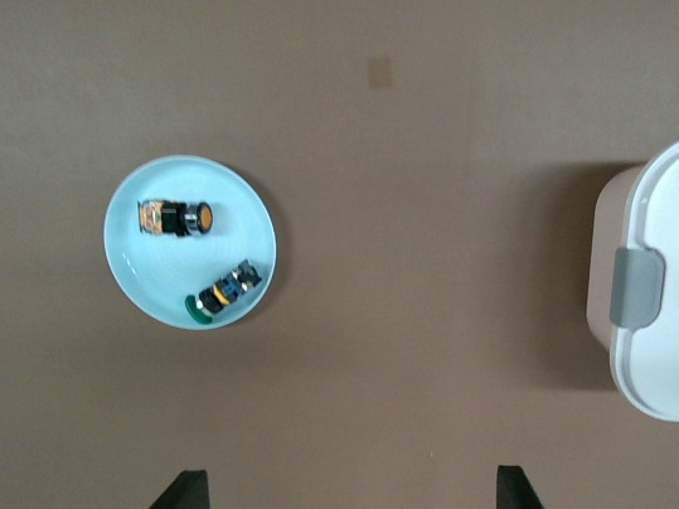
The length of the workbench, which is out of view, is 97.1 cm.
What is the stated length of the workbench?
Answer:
97.1 cm
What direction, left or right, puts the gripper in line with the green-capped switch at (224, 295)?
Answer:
With the gripper as reference, the green-capped switch at (224, 295) sits to the left.
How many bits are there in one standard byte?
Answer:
Eight bits
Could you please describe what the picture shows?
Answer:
The picture shows a light blue plate holding two small dark components, one with an orange end and one with a green end, on a brown surface with part of a lidded container at the right.
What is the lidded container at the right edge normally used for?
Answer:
Storing items, such as food
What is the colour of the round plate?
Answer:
The round plate is light blue.
